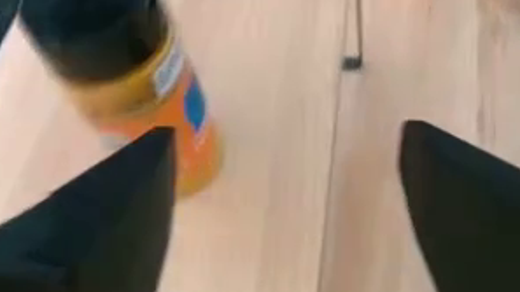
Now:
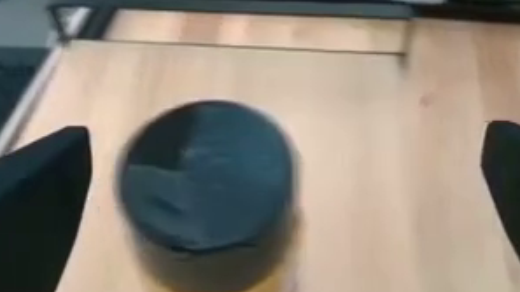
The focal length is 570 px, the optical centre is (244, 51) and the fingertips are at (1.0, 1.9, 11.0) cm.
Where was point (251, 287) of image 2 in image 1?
[129, 75]
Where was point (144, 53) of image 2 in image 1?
out of view
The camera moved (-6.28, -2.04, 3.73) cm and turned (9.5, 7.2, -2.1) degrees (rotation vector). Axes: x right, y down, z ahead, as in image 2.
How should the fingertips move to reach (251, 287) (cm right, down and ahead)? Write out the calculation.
Same point in image 1: (129, 75)
Lens distortion: small
Corrected for the turn = (129, 75) rotated by (-9.5, -7.2, 2.1) degrees = (46, 168)
Parallax in x = 46 - 251 = -205 px
Pixels from centre = 46 - 244 = -198 px
Depth = (focal length * move right - pixels from centre * move ahead) / parallax = (570 * (-6.28) - (-198) * 3.73) / (-205) = (-3579.6 - (-738.54)) / (-205) = -2841.06 / (-205) = 13.9 cm
Right of the camera = (x - centre x) * depth / focal length = (251 - 244) * 13.9 / 570 = 0.2 cm
Down from the camera = (y - centre y) * depth / focal length = (287 - 51) * 13.9 / 570 = 5.8 cm
From the fingertips = (right, down, depth) - fingertips = (0.2, 5.8, 13.9) - (1.0, 1.9, 11.0) = (-0.8, 3.9, 2.9) cm
Would the fingertips close on that exact spot? no
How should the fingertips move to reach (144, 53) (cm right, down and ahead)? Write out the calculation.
Same point in image 1: out of view, so can't triangulate
Estimated depth ~ 33.5 cm
Right of the camera = (x - centre x) * depth / focal length = (144 - 244) * 33.5 / 570 = -5.9 cm
Down from the camera = (y - centre y) * depth / focal length = (53 - 51) * 33.5 / 570 = 0.1 cm
From the fingertips = (right, down, depth) - fingertips = (-5.9, 0.1, 33.5) - (1.0, 1.9, 11.0) = (-6.9, -1.8, 22.5) cm
Would the fingertips close on that exact spot? no
